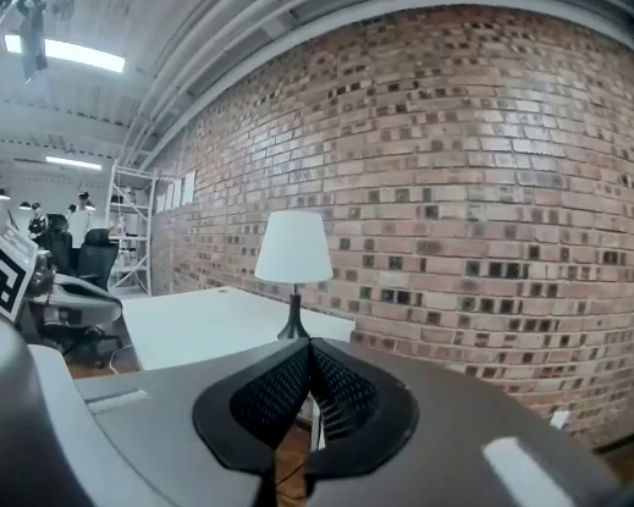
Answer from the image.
Is the point at (194,124) more distant from the camera than 100 in?
A: No
B: Yes
=> A
how much further is the point at (320,171) than the point at (409,126) from the cam
A: 3.0 in
B: 7.4 in
C: 11.7 in
D: 4.7 in
=> B
In this picture, how far from the camera is the point at (301,86)?
A: 31.7 in
B: 16.0 in
C: 8.1 in
D: 4.1 in
=> A
How far from the camera would you say the point at (374,329) is?
A: 37.4 in
B: 26.1 in
C: 18.3 in
D: 53.4 in
=> B
Report the depth value at the point at (457,136).
A: 19.6 in
B: 40.3 in
=> A
What's the z-distance of the point at (271,127) from the camera?
A: 35.5 in
B: 20.9 in
=> A
Please compute the straight-line distance between the point at (301,86) and the point at (271,127).
A: 2.5 in
B: 4.2 in
C: 11.5 in
D: 6.9 in
=> C
